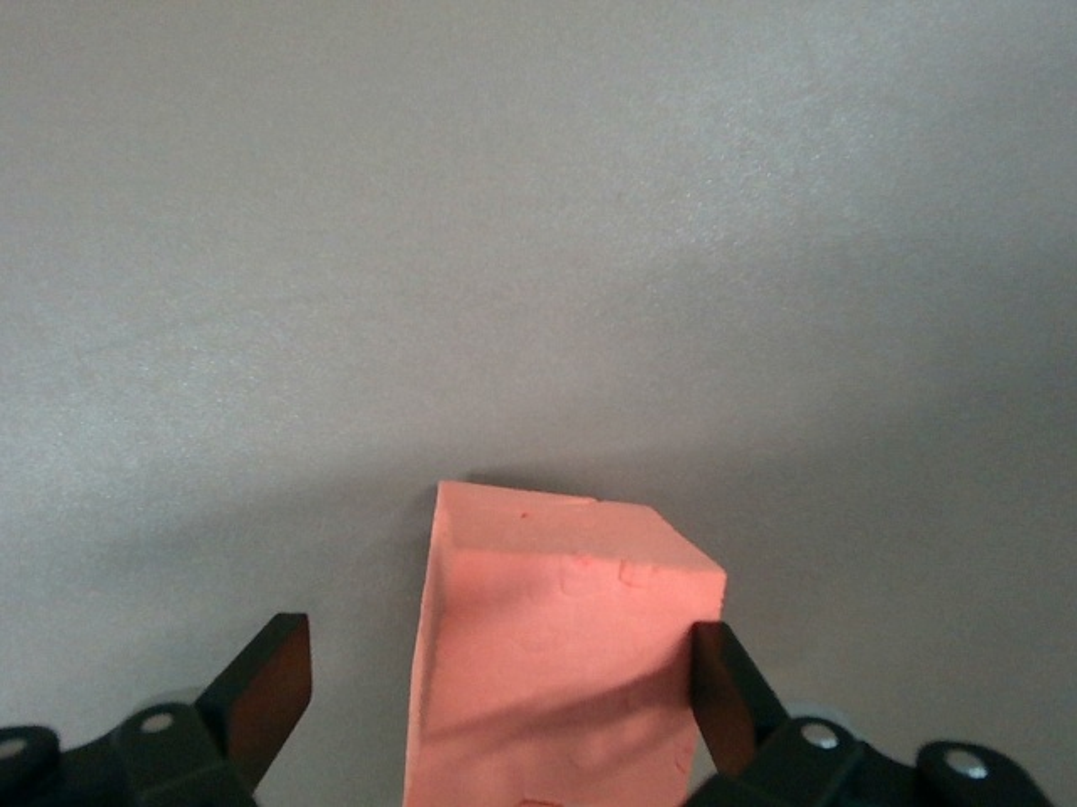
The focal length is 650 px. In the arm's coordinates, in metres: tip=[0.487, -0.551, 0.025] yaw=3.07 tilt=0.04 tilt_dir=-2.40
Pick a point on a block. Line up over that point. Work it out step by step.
Block: pixel (562, 601)
Where the gripper would land: (502, 657)
Gap right in the image ≈ 0.014 m
Gap up in the image ≈ 0.023 m
Image right, in the arm's axes = (cos(yaw), sin(yaw)) = (cos(3.07), sin(3.07)) = (-0.997, 0.072)
Image up, in the arm's axes = (-sin(yaw), cos(yaw)) = (-0.072, -0.997)
Move = gap right × image right + gap up × image up = 0.014 × (-0.997, 0.072) + 0.023 × (-0.072, -0.997) = (-0.016, -0.022) m
Target = tip + move = (0.487, -0.551) + (-0.016, -0.022) = (0.471, -0.573) m
Distance to move = √((-0.016)² + (-0.022)²) = 0.027 m
Already lined up (within 0.02 m)? 0.027 ≥ 0.02, so no
